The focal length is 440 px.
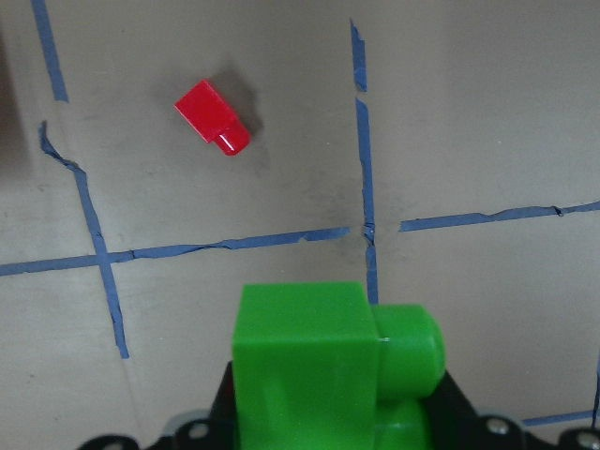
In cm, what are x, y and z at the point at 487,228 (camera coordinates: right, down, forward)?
(16.9, 0.3, 39.9)

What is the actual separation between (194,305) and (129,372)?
3.81 inches

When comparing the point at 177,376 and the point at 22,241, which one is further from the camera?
the point at 177,376

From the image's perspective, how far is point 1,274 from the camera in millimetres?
382

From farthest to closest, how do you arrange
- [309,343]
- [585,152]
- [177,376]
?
[177,376] > [585,152] > [309,343]

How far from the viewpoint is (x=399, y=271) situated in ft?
1.33

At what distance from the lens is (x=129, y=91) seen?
1.130 feet

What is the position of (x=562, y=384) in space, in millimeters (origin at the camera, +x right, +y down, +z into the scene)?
(275, 169, 458)

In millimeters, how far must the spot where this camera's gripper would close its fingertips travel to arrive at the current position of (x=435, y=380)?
43

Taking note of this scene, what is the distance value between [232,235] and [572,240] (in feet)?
1.04

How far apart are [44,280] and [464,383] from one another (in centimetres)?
41.7

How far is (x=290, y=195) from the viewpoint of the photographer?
1.240ft

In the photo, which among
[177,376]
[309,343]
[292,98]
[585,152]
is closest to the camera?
[309,343]

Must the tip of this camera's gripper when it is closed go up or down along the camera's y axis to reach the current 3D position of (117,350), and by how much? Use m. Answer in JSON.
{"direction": "down", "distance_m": 0.061}

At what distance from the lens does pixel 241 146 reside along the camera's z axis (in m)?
0.34

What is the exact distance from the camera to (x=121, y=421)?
17.17 inches

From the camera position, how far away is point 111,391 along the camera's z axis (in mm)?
425

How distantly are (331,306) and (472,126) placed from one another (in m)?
0.30

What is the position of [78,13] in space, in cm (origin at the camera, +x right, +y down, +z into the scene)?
(-16.8, -15.9, 32.5)

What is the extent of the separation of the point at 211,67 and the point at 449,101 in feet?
0.64

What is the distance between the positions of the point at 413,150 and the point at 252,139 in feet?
0.45

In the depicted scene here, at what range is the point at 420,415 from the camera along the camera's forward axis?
130 millimetres

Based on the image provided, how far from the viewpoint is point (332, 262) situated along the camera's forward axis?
0.40 meters

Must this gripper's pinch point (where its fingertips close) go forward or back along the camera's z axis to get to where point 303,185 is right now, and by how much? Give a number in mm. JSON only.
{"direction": "forward", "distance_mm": 216}

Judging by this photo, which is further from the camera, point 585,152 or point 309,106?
point 585,152

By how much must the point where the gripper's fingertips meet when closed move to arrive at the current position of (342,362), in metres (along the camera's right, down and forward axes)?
(-0.001, -0.022, -0.046)
